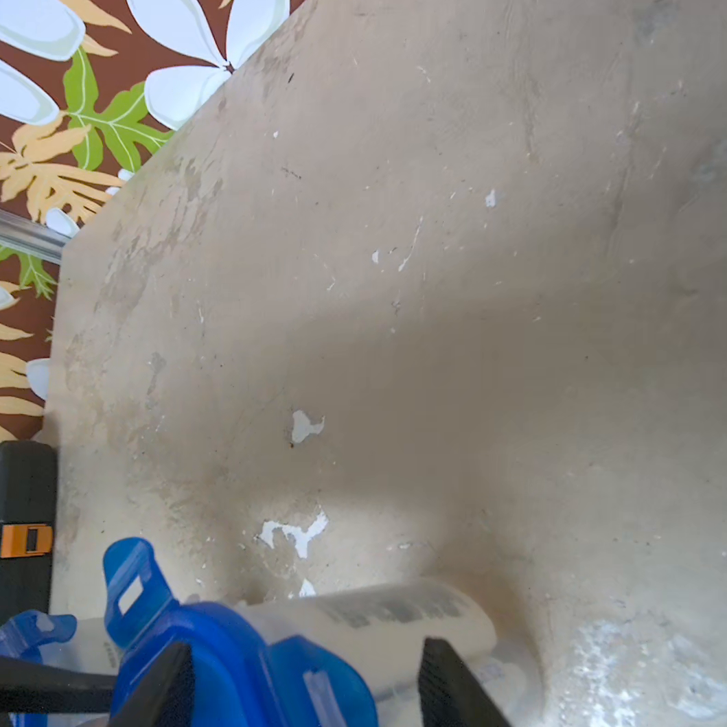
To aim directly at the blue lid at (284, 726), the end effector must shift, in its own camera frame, down.
